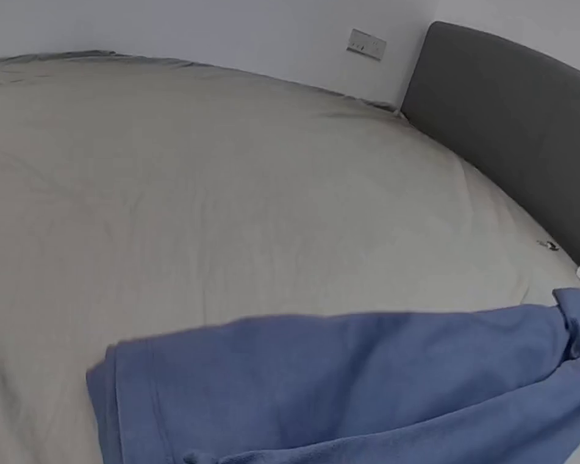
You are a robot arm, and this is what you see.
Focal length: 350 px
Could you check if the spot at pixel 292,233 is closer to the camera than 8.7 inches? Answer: No
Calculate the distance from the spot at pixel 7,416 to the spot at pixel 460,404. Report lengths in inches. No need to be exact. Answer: Roughly 11 inches
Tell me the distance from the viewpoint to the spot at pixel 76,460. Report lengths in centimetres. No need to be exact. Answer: Roughly 11 centimetres
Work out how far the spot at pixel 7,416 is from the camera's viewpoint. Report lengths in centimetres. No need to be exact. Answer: Roughly 11 centimetres
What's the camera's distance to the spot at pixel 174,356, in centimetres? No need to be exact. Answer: Roughly 17 centimetres
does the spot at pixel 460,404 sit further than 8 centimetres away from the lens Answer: Yes
